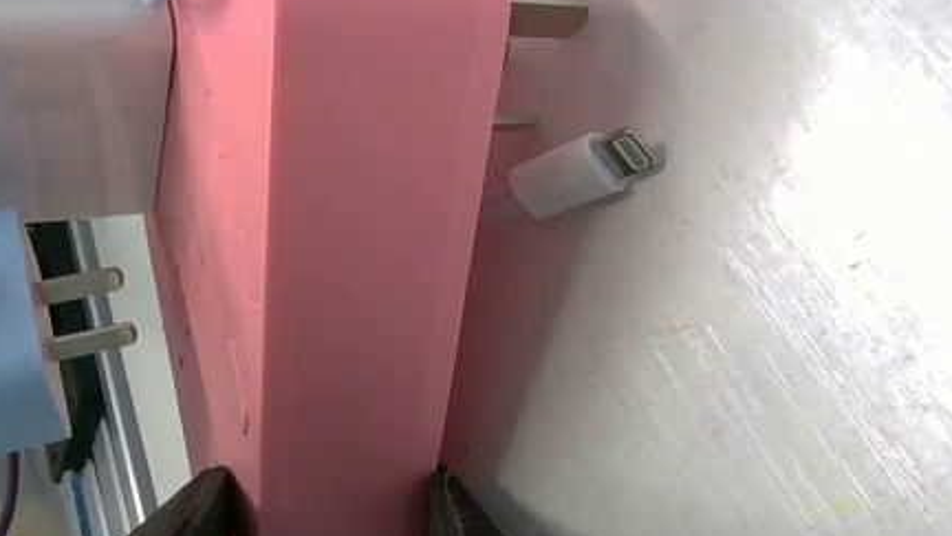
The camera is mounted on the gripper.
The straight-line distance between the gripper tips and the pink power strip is three inches.
